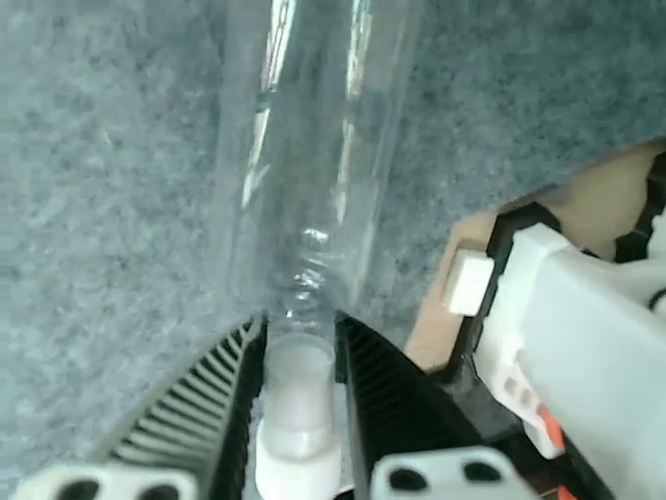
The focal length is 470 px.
1. Of the surface at [225, 388] and the surface at [65, 180], is the latter farther from the camera? True or false?
True
2. What distance is the surface at [3, 89] from the camera at?
4.7 inches
3. How much distance separates the camera from the surface at [213, 51]?
4.9 inches
4. Find the depth of the surface at [149, 123].
5.0 inches
5. Range to the surface at [45, 21]?
4.5 inches
6. How far is the surface at [322, 411] from me, looking through this camera?
4.8 inches
